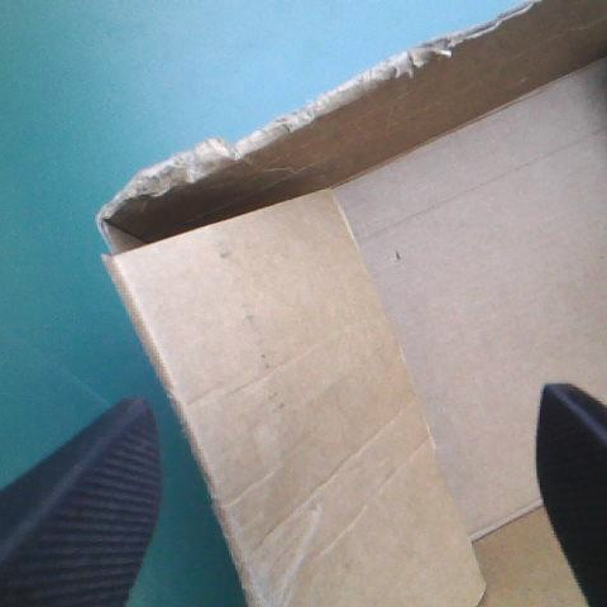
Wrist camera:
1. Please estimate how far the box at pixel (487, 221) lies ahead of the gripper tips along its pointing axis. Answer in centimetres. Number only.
20.4
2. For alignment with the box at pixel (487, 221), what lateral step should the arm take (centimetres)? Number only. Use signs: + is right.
+7.5
